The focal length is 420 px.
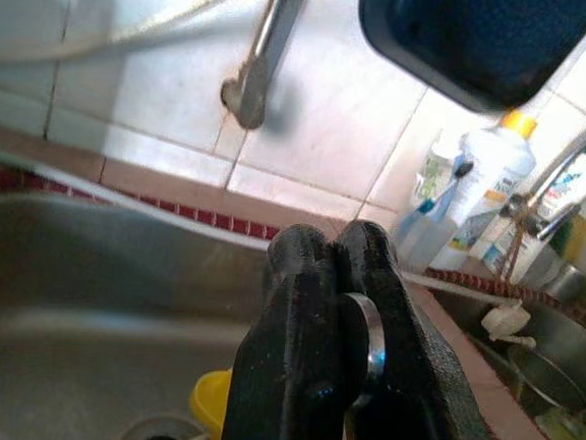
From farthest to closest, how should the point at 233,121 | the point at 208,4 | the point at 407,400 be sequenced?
the point at 233,121, the point at 208,4, the point at 407,400

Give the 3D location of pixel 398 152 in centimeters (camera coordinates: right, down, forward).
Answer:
(13.8, -8.7, 52.8)

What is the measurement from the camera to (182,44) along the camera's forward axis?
15.37 inches

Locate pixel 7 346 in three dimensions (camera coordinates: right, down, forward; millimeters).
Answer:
(-249, 111, 359)

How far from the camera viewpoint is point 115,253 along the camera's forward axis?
38.7cm

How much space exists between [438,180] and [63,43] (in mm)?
387

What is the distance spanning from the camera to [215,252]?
417 millimetres

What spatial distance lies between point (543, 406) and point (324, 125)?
1.638 feet

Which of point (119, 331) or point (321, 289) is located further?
point (119, 331)

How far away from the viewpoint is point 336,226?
52.7 centimetres

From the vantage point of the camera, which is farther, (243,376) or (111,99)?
(111,99)

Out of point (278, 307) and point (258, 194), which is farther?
point (258, 194)

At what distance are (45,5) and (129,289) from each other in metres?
0.262

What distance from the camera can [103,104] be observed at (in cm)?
39.9

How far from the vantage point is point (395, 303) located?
0.069 metres

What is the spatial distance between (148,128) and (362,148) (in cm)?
25.2

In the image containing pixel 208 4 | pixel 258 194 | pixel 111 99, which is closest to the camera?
pixel 208 4

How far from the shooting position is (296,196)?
20.31 inches

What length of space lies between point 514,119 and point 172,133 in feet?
1.347

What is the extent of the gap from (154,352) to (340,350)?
406 millimetres

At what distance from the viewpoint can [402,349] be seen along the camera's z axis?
0.203ft

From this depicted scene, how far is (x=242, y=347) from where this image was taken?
6.9cm

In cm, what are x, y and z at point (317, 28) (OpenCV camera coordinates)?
(2.6, -19.7, 41.9)
